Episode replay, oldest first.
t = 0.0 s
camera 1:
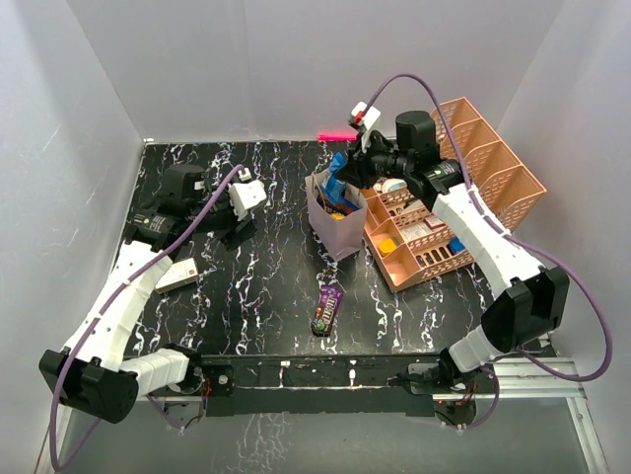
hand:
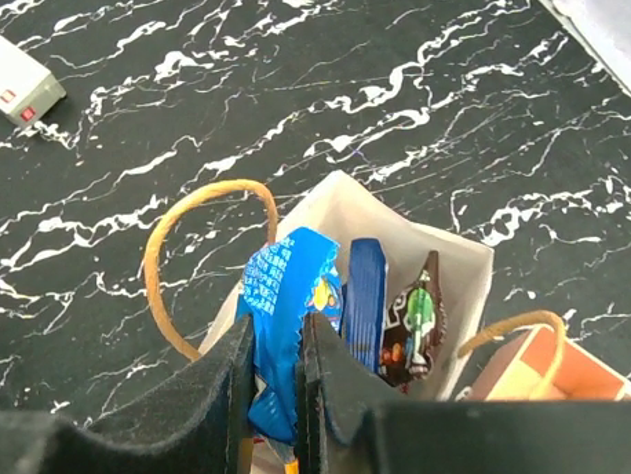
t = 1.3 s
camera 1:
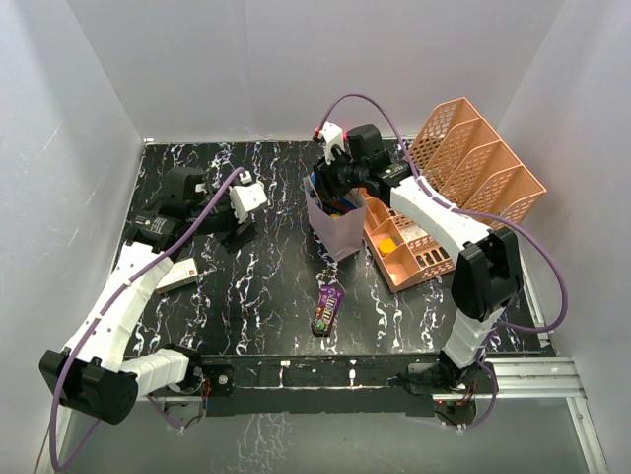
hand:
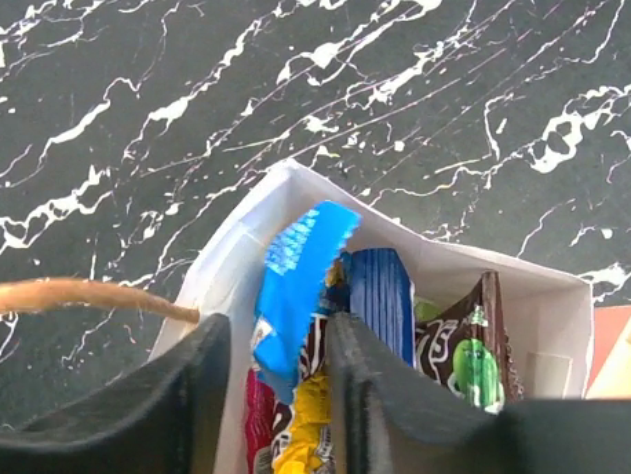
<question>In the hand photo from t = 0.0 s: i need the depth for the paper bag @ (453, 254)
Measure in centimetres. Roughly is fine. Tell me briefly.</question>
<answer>Approximately 26 cm.</answer>
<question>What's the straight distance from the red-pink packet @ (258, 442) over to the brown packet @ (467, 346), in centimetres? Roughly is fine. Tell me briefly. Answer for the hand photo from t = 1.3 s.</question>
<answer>About 12 cm, straight-line.</answer>
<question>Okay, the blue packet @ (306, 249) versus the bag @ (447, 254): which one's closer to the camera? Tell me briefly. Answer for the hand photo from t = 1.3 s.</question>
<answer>The blue packet.</answer>
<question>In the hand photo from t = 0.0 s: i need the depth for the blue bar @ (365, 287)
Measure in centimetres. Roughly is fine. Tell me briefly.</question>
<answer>About 27 cm from the camera.</answer>
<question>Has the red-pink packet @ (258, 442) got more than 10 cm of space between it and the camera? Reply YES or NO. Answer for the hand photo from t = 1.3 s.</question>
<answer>YES</answer>
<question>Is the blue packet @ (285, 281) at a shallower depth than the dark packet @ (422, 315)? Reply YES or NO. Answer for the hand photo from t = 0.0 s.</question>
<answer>YES</answer>
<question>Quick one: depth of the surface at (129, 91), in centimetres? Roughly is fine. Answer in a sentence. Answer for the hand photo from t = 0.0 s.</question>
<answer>It's about 53 cm away.</answer>
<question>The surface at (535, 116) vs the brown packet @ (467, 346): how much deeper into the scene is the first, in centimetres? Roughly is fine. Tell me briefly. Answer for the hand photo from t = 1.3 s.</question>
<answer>19 cm more distance.</answer>
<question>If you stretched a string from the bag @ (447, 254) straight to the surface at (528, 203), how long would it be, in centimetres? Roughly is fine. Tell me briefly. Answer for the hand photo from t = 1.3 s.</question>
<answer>Straight line: 20 cm.</answer>
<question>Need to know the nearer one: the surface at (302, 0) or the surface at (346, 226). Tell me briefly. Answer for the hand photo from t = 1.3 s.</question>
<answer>Closer: the surface at (346, 226)</answer>
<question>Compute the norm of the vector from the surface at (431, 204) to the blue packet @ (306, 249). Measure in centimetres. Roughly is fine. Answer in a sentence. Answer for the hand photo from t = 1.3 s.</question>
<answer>That's roughly 22 cm.</answer>
